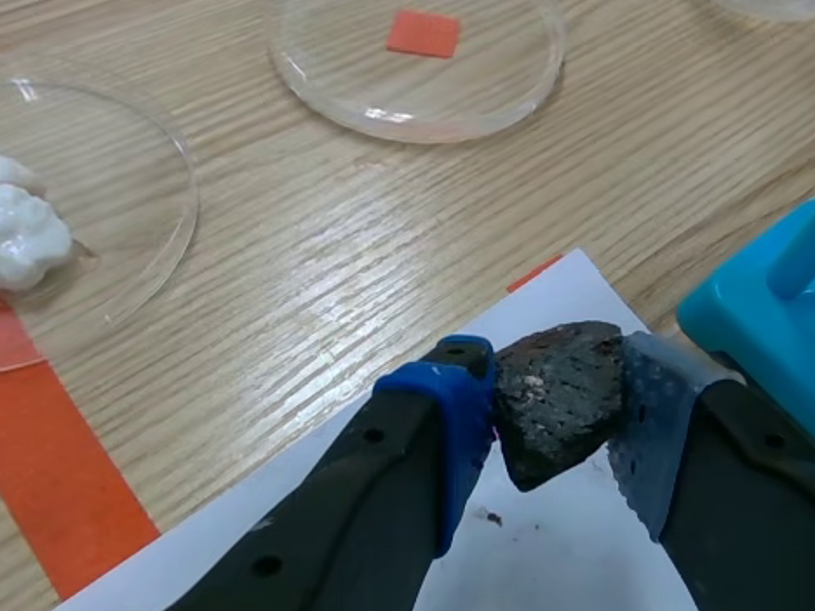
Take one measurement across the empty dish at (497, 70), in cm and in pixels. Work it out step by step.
Physical span ≈ 9.3 cm
Edge pixels: (269, 40), (565, 40)
Span in the image = 565 - 269 = 296 px
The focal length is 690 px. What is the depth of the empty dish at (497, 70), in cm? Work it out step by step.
Distance from the camera = focal length * physical span / span in the image = 690 * 9.3 / 296 = 21.7 cm
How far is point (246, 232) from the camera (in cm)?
17.3
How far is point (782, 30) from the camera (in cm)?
24.4
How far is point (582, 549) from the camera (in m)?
0.146
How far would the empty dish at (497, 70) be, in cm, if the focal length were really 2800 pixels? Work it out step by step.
Distance from the camera = focal length * physical span / span in the image = 2800 * 9.3 / 296 = 88.0 cm
